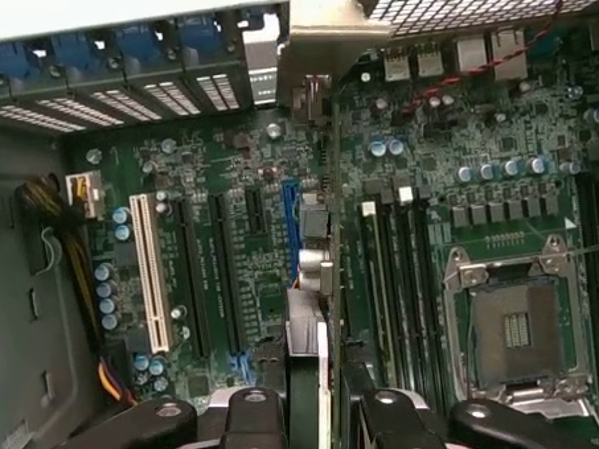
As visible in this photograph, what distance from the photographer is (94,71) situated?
0.570 ft

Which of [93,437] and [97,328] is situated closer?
[93,437]

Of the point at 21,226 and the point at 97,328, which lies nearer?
the point at 21,226

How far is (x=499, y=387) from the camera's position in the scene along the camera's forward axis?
299 mm

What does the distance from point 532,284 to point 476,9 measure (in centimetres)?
15.9

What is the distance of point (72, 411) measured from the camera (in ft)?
0.838

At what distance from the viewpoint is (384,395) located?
113 mm

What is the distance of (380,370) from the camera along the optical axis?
0.295 m

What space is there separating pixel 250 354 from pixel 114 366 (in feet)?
0.239

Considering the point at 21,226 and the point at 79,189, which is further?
the point at 79,189

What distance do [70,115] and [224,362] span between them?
15.4cm

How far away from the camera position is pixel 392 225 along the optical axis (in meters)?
0.290

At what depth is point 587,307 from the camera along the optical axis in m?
0.302

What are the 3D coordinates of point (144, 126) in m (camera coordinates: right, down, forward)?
(-0.086, -0.055, 0.283)

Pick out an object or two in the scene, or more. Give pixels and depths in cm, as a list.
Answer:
- bare metal CPU socket (516, 333): 30.0 cm
- green motherboard (413, 213): 28.8 cm
- gpu (319, 379): 13.6 cm

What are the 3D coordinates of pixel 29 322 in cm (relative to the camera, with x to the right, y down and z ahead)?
(-11.9, 4.4, 22.6)

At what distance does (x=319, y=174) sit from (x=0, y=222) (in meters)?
0.158

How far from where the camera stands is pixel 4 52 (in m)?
0.159
